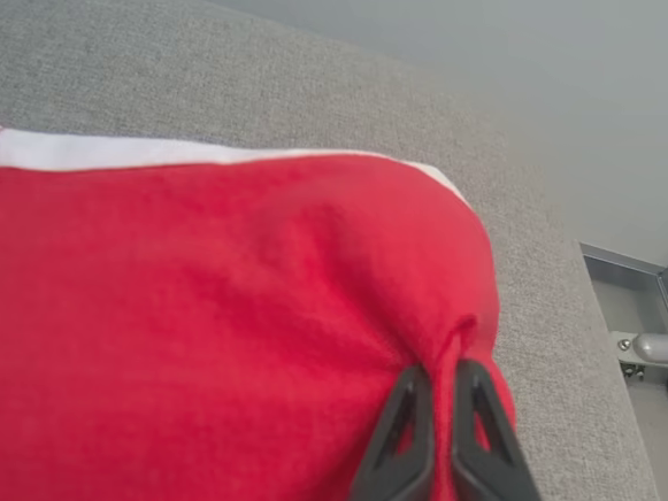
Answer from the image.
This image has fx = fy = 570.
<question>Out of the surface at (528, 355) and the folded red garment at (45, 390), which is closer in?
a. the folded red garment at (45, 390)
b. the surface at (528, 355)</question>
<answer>a. the folded red garment at (45, 390)</answer>
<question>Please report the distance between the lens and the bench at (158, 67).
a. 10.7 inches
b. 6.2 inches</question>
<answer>a. 10.7 inches</answer>
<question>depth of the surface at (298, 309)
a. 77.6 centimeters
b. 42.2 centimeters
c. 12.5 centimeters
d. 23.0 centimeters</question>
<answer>c. 12.5 centimeters</answer>
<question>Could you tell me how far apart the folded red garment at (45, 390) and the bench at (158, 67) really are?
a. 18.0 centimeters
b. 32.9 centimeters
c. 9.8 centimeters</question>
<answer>a. 18.0 centimeters</answer>
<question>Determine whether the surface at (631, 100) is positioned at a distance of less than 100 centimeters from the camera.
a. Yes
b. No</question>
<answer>a. Yes</answer>
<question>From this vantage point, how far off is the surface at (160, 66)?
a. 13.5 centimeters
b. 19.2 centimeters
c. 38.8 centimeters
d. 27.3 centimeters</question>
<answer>d. 27.3 centimeters</answer>
